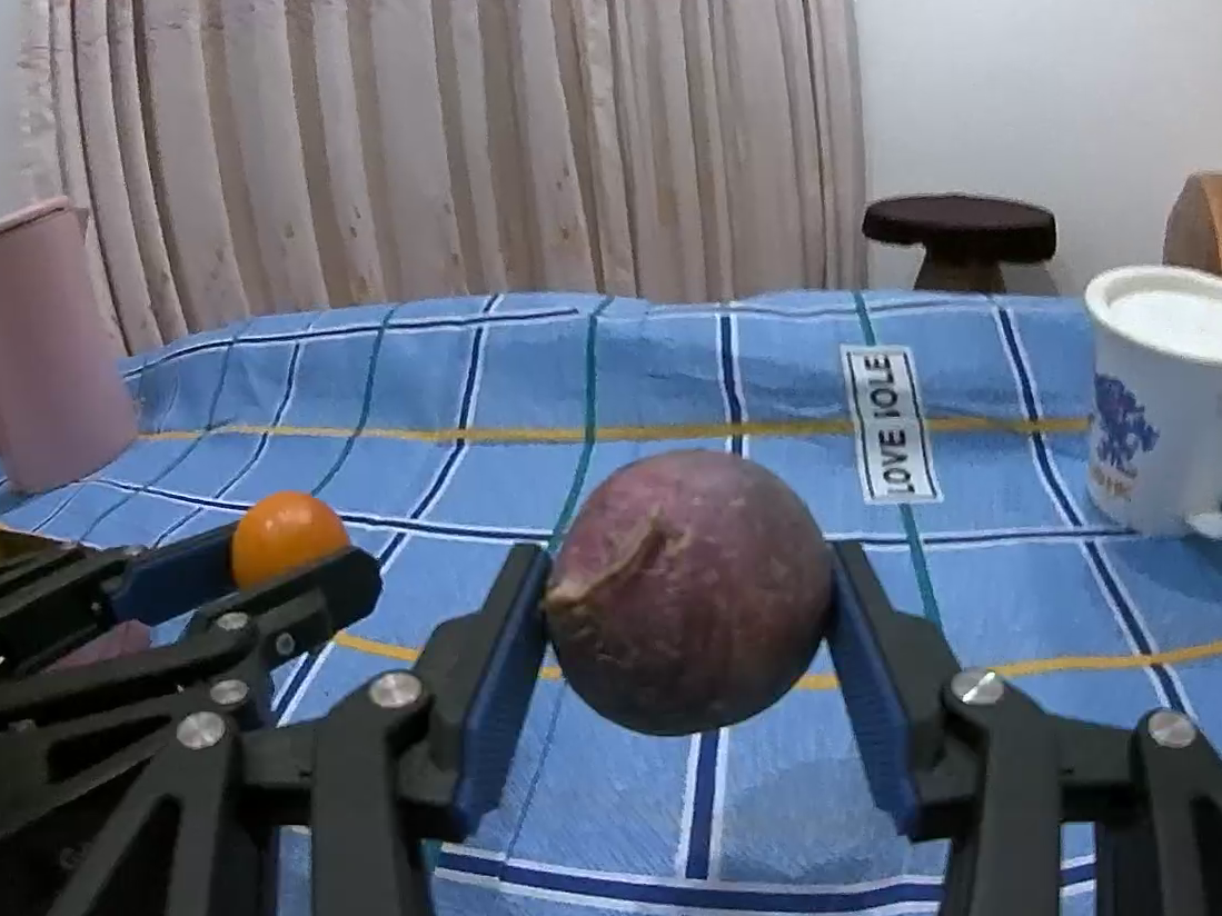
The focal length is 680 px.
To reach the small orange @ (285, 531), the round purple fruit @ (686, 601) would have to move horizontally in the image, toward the left.
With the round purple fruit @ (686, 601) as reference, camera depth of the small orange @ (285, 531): farther.
